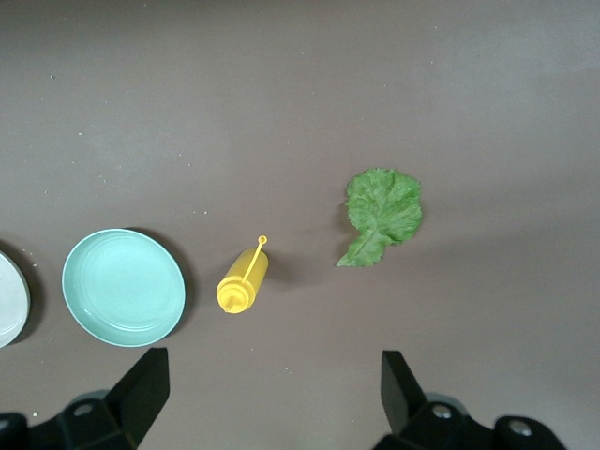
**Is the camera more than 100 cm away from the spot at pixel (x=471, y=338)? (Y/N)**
N.

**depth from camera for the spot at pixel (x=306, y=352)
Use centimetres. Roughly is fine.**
About 61 cm.

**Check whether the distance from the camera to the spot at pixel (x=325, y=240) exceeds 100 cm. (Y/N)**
N.

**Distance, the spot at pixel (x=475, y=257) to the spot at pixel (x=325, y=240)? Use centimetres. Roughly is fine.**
About 24 cm.

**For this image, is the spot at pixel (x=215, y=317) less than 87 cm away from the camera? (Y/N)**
Y.

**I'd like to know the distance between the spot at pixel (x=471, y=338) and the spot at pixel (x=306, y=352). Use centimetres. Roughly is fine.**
About 27 cm.

